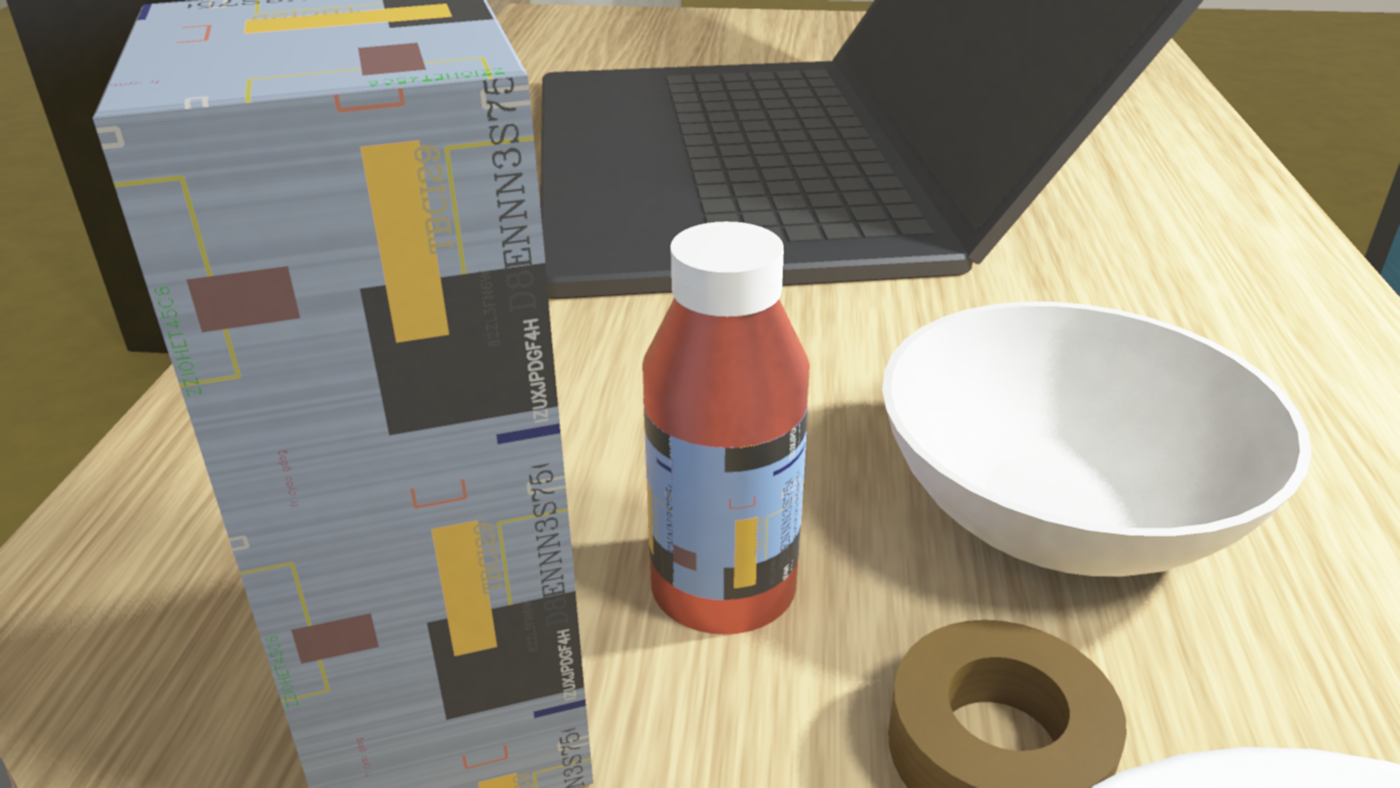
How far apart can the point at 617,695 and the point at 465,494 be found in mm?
115

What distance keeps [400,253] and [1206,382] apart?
309 millimetres

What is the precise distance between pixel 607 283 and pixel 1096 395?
224 mm

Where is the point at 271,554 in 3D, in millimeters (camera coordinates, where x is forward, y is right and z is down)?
(226, -88, 33)

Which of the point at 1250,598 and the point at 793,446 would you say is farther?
the point at 1250,598

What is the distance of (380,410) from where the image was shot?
216mm

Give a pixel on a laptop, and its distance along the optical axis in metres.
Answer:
[838, 142], 0.652 metres

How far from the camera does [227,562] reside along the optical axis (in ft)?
1.217

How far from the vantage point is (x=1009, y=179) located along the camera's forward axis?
0.528m

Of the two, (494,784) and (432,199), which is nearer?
(432,199)

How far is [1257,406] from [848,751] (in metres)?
0.191

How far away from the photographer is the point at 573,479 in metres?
0.407

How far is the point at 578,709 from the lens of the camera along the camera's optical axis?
0.915 feet

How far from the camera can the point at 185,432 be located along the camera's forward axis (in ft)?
1.421

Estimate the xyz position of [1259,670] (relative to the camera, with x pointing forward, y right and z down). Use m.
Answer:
(0.329, 0.168, 0.083)

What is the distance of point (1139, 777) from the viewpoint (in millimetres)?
269

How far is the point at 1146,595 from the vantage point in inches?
14.01

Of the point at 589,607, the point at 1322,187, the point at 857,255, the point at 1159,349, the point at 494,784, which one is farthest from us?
the point at 1322,187
